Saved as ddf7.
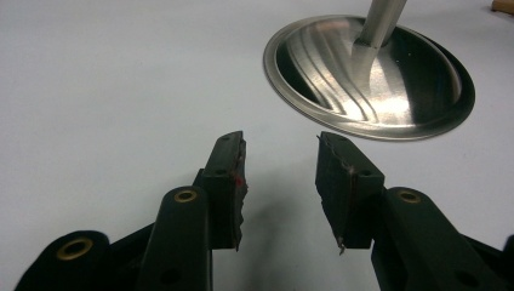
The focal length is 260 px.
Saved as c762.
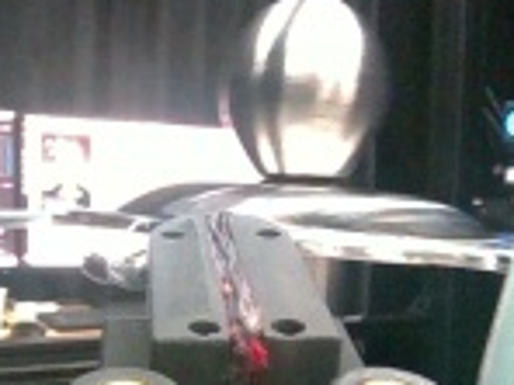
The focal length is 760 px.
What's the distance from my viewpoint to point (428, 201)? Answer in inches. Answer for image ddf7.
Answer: ~2.5 in
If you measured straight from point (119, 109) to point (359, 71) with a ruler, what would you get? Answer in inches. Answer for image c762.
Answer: ~81.2 in
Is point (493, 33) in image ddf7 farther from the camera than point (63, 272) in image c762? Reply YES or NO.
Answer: NO
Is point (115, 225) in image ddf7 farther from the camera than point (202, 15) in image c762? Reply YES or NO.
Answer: NO
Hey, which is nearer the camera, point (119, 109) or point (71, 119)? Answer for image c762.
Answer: point (71, 119)
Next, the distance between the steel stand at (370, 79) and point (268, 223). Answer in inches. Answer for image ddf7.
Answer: ~4.8 in
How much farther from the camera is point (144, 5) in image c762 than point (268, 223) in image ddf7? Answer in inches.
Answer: 82.2 in
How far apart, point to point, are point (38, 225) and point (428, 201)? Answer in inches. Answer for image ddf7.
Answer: ~5.8 in
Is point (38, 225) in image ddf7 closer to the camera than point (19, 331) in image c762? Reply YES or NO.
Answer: YES
